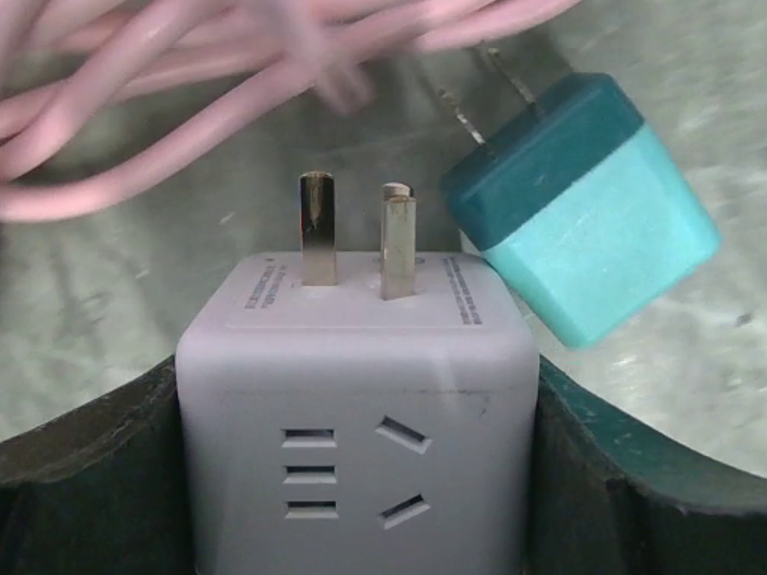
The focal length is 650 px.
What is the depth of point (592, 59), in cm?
14.5
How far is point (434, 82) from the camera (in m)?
0.14
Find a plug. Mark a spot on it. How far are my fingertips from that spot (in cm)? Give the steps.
Where the fingertips would meet: pixel (372, 345), depth ≈ 14.9 cm
Plug: pixel (359, 354), depth ≈ 9.7 cm
Forward = object depth - fingertip depth = 9.7 - 14.9 = -5.2 cm
Right of the fingertips ≈ 0.0 cm
Down from the fingertips ≈ -0.5 cm
Distance = sqrt(forward^2 + right^2 + down^2) = sqrt((-5.2)^2 + 0.0^2 + (-0.5)^2) = 5.2 cm
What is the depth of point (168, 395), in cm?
10.3
